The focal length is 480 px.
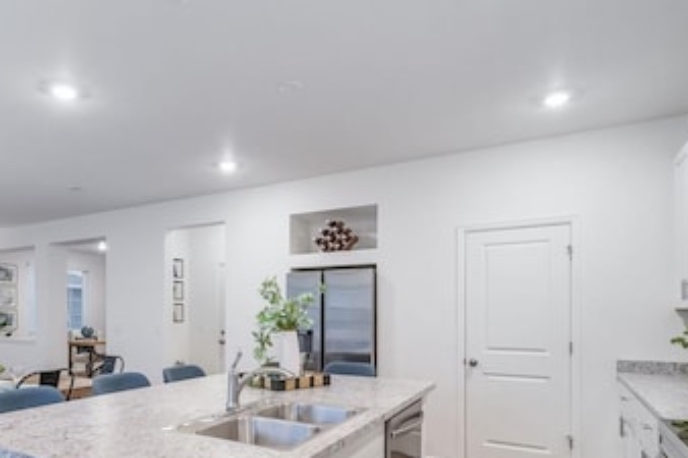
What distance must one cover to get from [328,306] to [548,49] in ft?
8.75

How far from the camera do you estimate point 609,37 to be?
2790 millimetres

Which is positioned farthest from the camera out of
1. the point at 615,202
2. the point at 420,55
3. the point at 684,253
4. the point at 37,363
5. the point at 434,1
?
the point at 37,363

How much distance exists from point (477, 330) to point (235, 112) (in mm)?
2601

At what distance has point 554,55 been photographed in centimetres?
292

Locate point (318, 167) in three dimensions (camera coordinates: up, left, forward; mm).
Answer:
(533, 292, 4722)

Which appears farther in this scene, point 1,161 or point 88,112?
point 1,161

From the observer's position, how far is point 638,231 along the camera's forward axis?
3.85m

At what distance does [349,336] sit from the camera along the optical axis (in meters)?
4.44

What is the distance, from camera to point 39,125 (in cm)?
337

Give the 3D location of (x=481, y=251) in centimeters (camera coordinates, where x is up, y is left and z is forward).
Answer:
(-24, -110, 425)

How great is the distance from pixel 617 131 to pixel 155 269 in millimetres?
4858

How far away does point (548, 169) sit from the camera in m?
4.17

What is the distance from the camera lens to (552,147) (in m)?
4.18

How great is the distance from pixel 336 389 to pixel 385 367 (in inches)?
71.7

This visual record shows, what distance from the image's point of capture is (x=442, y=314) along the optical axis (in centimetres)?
427

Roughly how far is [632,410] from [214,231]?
214 inches

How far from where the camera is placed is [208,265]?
22.1ft

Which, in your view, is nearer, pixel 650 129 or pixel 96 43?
pixel 96 43

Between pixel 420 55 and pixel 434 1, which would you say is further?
pixel 420 55

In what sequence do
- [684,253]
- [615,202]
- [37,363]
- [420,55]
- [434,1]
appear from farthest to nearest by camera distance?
[37,363], [615,202], [684,253], [420,55], [434,1]

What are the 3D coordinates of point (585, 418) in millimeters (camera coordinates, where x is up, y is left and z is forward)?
(-1461, -1776, 3730)

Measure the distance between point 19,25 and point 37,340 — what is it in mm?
5866
